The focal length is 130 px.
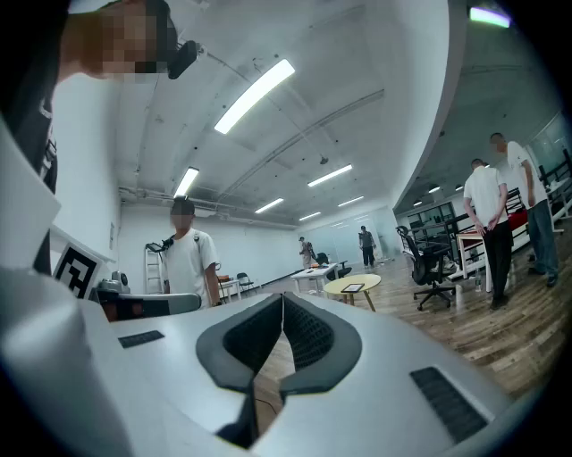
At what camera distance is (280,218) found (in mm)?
7494

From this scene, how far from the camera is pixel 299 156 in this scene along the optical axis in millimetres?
3622

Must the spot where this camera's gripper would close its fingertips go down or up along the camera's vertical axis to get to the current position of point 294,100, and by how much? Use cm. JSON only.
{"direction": "up", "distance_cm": 221.9}

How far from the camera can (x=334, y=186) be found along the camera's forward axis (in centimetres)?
585.6

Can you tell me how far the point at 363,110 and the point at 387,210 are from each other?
5181 millimetres

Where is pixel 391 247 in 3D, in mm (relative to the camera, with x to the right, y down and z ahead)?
(5110, 1038, 5423)

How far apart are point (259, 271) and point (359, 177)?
238.43 inches

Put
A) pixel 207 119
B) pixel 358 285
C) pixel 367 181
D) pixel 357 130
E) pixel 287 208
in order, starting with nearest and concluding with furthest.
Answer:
pixel 358 285 < pixel 207 119 < pixel 357 130 < pixel 367 181 < pixel 287 208

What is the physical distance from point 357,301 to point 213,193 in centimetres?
485.6

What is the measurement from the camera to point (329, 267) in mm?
2442

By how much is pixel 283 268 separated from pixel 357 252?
3.861 meters

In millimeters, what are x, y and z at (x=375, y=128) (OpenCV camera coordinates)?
(2432, -2572, 2707)

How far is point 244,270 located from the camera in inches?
202.08

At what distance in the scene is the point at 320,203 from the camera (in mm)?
7728

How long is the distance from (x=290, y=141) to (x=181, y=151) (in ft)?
7.564

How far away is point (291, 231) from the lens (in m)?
8.273

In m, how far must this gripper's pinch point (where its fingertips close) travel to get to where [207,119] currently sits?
2.817

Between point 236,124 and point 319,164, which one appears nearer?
point 236,124

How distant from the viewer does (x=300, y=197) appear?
6.446 metres

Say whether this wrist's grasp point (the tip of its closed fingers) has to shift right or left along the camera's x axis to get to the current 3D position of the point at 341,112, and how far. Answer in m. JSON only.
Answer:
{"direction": "right", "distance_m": 1.117}

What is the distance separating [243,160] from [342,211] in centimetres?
581.5

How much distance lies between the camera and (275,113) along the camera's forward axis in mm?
2034

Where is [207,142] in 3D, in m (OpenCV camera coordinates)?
(-1.524, -1.682, 2.250)

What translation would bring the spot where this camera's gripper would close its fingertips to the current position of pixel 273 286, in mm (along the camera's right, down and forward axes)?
(-435, 2412, 5143)

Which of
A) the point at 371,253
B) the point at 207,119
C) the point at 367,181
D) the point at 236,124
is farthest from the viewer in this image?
the point at 367,181

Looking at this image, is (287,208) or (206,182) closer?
(206,182)
